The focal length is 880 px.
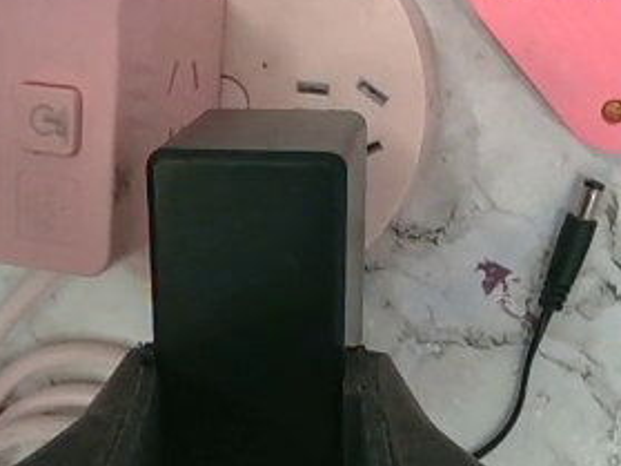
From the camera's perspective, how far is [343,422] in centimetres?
13.0

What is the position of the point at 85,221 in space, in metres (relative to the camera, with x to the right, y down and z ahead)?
(-0.042, -0.002, 0.164)

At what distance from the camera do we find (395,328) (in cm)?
24.7

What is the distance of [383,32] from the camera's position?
20.4cm

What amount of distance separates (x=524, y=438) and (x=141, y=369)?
0.15 m

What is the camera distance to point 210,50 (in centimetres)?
20.1

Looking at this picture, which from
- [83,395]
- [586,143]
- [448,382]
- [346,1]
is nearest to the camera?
[346,1]

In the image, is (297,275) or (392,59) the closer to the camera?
(297,275)

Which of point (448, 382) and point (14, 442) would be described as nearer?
point (448, 382)

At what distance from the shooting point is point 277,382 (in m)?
0.13

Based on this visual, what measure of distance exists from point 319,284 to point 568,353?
0.432 feet

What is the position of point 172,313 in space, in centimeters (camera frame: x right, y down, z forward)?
(-2.1, 1.2, 13.1)

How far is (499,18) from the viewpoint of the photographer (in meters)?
0.21

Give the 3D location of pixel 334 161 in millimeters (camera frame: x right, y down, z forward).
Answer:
(3, -10, 125)

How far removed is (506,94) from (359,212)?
0.331ft

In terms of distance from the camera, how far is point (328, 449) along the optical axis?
0.13 m

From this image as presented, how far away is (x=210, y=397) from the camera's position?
0.13m

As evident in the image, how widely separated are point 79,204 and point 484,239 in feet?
0.38

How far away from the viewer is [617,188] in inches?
8.93

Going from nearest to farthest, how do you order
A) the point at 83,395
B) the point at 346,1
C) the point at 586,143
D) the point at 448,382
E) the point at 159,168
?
the point at 159,168 < the point at 346,1 < the point at 586,143 < the point at 448,382 < the point at 83,395

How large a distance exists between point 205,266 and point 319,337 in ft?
0.07

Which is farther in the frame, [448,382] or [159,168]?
[448,382]
